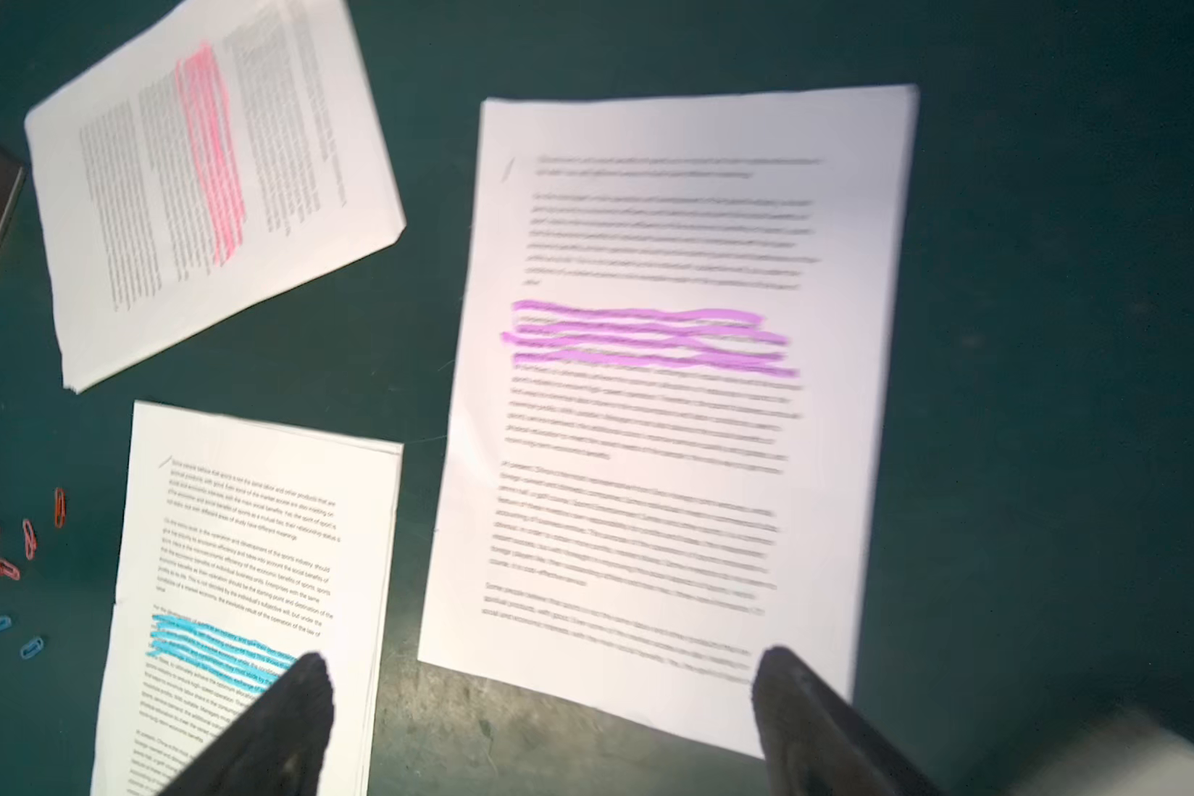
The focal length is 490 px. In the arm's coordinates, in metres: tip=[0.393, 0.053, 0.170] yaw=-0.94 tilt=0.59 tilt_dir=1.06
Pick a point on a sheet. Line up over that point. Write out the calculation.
Sheet: pixel (661, 473)
Where the gripper would land: (622, 533)
Error right in the picture ≈ 0.020 m
Error up in the picture ≈ 0.030 m
Picture right, in the arm's axes = (cos(yaw), sin(yaw)) = (cos(-0.94), sin(-0.94)) = (0.590, -0.808)
Picture up, in the arm's axes = (-sin(yaw), cos(yaw)) = (0.808, 0.590)
Move = error right × picture right + error up × picture up = 0.020 × (0.590, -0.808) + 0.030 × (0.808, 0.590) = (0.036, 0.002) m
New position = tip + move = (0.393, 0.053) + (0.036, 0.002) = (0.429, 0.055) m
Length of the move = √(0.036² + 0.002²) = 0.036 m
Already lined up (within 0.02 m)? 0.036 ≥ 0.02, so no
